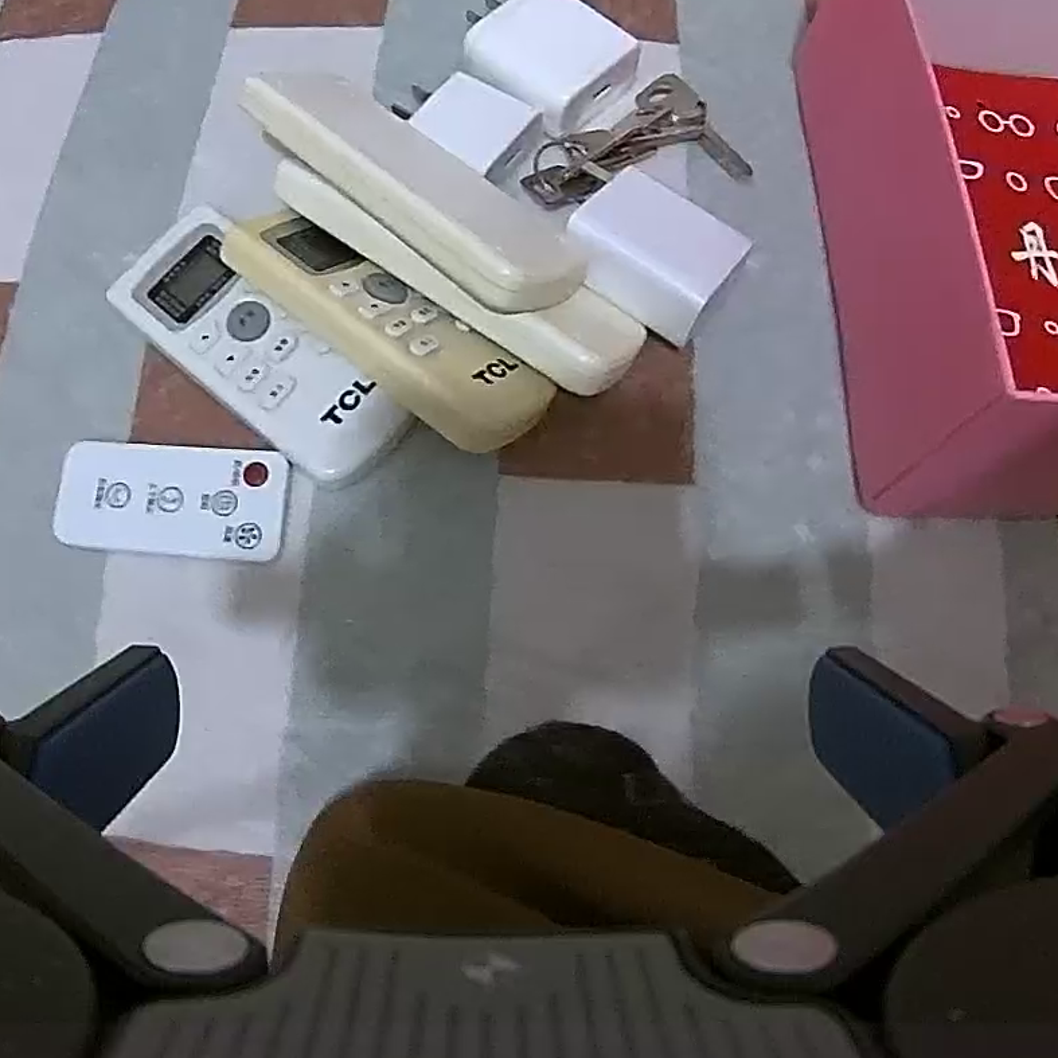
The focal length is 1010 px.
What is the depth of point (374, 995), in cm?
5.6
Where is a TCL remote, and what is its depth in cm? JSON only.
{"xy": [265, 366], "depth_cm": 34.6}
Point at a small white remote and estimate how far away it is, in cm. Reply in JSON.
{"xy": [160, 499], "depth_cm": 34.0}
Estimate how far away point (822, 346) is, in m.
0.37
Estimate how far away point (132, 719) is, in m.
0.13
